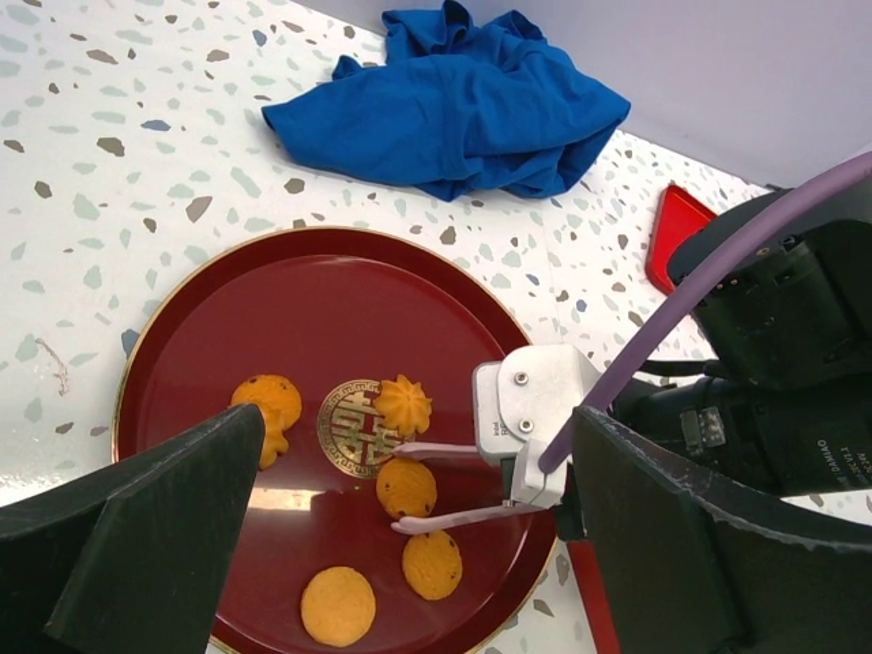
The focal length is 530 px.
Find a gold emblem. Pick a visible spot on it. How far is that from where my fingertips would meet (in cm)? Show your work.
Where the fingertips would meet: at (415, 419), depth ≈ 14.8 cm
Gold emblem: at (359, 443), depth ≈ 35.9 cm
Ahead = object depth − fingertip depth = 35.9 − 14.8 = 21.1 cm
Right of the fingertips ≈ -5.0 cm
Down from the fingertips ≈ 5.1 cm
Distance = √(ahead² + right² + down²) = √(21.1² + (-5.0)² + 5.1²) = 22.3 cm
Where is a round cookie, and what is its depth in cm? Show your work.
Position in the image: (337, 606)
Edges: (301, 606), (375, 606)
Span in the image = 375 − 301 = 74 px
Physical span ≈ 4.2 cm
Depth = focal length × physical span ÷ span in the image = 530 × 4.2 ÷ 74 = 30.1 cm
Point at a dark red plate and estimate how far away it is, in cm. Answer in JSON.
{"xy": [331, 309], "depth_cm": 39.6}
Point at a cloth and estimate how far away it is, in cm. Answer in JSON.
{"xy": [470, 108], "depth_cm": 45.7}
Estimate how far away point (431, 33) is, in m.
0.549
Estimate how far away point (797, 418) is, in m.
0.202
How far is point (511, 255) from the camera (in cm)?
51.1
